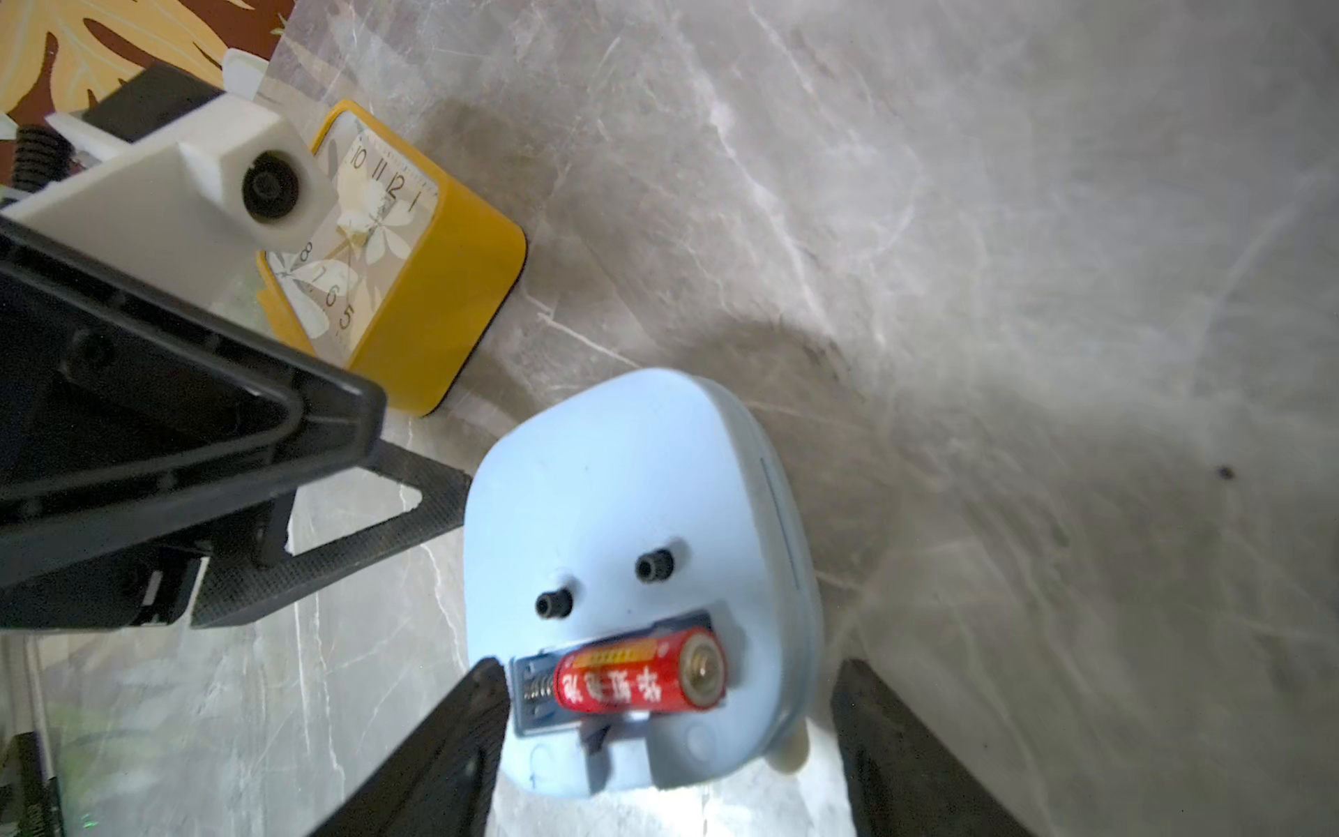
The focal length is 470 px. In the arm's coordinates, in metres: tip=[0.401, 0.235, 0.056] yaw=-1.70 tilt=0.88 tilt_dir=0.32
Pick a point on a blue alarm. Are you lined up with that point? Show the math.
Blue alarm: pixel (629, 506)
Where the gripper would land if it went straight down: (669, 685)
Gap right in the picture ~ -0.012 m
Gap up in the picture ~ 0.035 m
Picture right, in the arm's axes = (cos(yaw), sin(yaw)) = (cos(-1.70), sin(-1.70)) = (-0.129, -0.992)
Picture up, in the arm's axes = (-sin(yaw), cos(yaw)) = (0.992, -0.129)
Move = gap right * picture right + gap up * picture up = -0.012 * (-0.129, -0.992) + 0.035 * (0.992, -0.129) = (0.036, 0.007) m
New position = tip + move = (0.401, 0.235) + (0.036, 0.007) = (0.437, 0.242) m
Length of the move = sqrt(0.036**2 + 0.007**2) = 0.037 m
Lined up (within 0.02 m)? 0.037 >= 0.02, so no
